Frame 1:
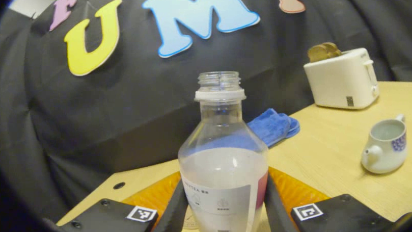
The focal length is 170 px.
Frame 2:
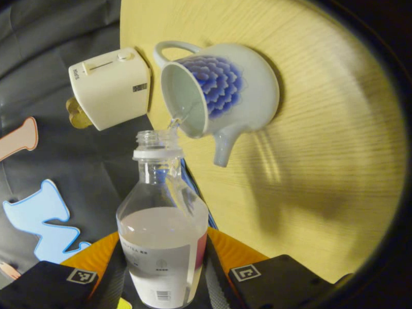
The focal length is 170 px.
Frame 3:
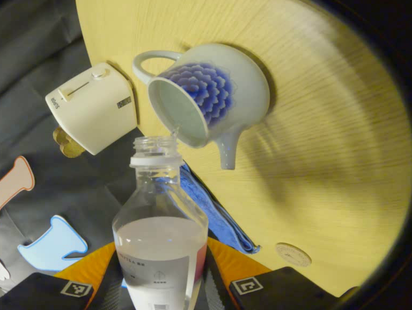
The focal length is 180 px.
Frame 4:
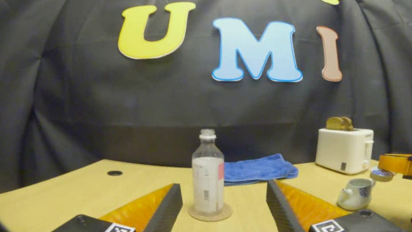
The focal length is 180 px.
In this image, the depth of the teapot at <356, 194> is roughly 23.8 centimetres.
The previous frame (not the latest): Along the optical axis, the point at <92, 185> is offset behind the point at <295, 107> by 27.7 centimetres.
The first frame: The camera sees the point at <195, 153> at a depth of 10.4 centimetres.
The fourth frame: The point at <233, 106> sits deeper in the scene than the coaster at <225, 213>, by 33.5 centimetres.
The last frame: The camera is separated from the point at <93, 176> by 48.9 centimetres.
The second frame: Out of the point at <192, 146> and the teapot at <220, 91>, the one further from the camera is the point at <192, 146>.
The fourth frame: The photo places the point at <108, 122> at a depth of 64.3 centimetres.
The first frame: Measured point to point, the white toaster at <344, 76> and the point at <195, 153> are 41.9 centimetres apart.
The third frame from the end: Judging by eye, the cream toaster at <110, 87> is 23.5 centimetres from the camera.
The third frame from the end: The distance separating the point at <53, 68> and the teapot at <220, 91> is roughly 59.8 centimetres.
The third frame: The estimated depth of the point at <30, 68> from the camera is 20.2 centimetres.
